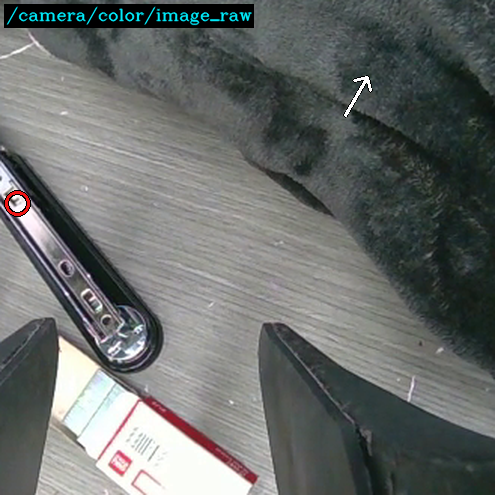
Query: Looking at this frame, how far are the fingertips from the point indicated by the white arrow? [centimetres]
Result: The fingertips are 9.9 cm from the point indicated by the white arrow.
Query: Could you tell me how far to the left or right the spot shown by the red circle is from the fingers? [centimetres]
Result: Around 8.1 cm to the left.
